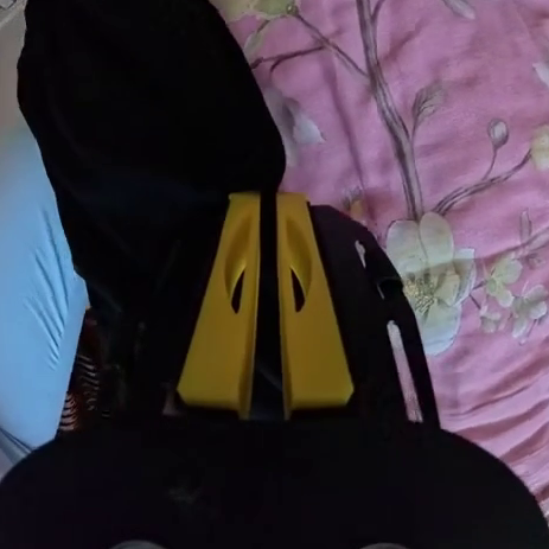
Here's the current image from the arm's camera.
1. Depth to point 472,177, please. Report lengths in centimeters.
I'd say 29.5 centimeters.
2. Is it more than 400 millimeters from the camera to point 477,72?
Nope.
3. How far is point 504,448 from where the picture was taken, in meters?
Depth: 0.369 meters.
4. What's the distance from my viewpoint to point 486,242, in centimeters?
It's roughly 30.9 centimeters from the lens.
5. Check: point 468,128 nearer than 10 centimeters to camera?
Nope.
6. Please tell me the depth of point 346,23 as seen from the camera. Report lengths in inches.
It's about 10.3 inches away.
